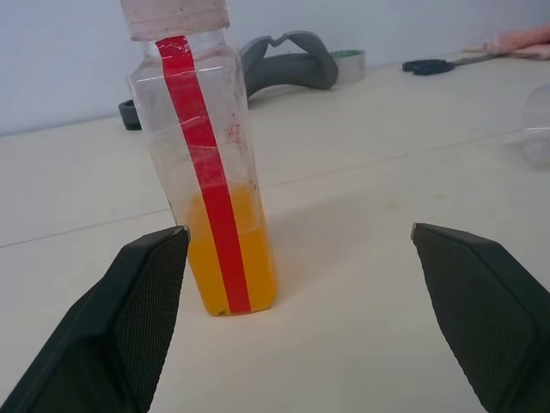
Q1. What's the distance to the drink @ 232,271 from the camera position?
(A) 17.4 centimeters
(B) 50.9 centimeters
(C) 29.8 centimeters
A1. (A)

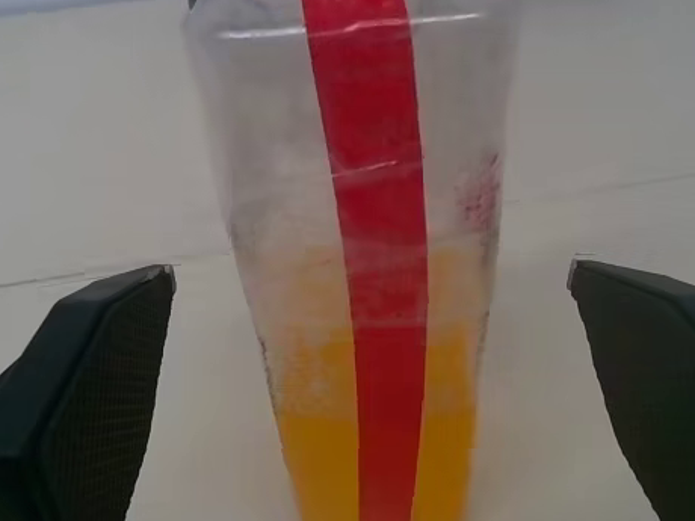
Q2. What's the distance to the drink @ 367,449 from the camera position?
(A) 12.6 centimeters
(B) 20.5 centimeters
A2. (A)

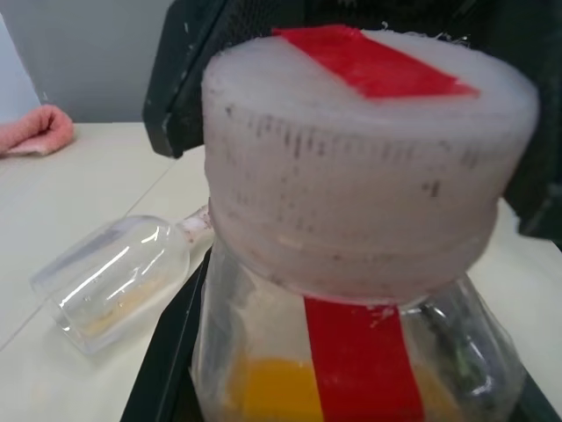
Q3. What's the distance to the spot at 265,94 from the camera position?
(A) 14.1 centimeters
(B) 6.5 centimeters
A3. (B)

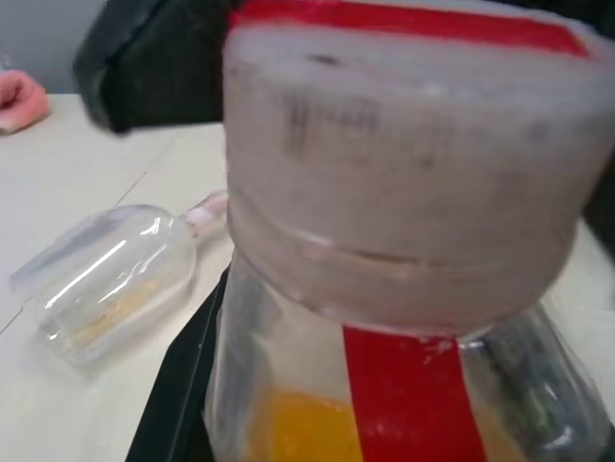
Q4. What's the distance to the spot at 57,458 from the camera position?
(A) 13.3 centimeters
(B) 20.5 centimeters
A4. (B)

